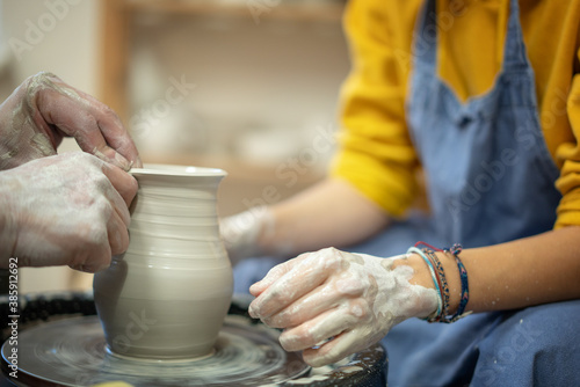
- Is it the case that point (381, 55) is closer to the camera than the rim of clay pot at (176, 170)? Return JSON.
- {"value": false}
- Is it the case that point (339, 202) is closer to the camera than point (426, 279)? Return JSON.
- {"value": false}
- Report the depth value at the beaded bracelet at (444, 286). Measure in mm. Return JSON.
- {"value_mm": 688}
